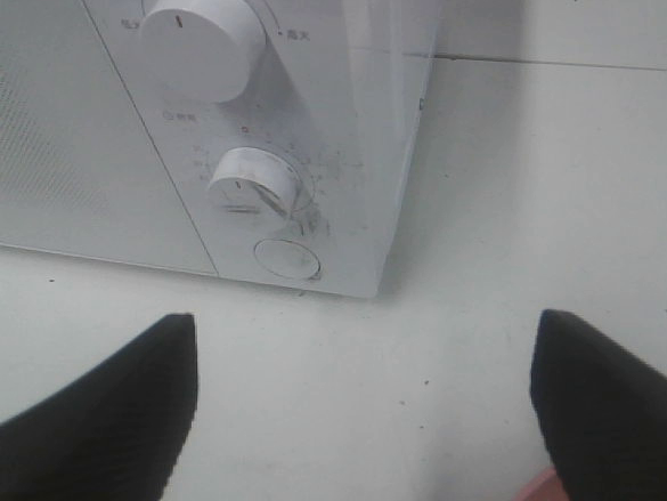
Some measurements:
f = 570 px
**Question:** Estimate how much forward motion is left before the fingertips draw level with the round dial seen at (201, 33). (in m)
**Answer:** 0.082m

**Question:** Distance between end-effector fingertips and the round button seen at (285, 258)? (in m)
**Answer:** 0.179m

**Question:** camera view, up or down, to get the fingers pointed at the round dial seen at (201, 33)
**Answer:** Up

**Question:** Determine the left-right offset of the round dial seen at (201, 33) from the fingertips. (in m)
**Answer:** Left by 0.048m

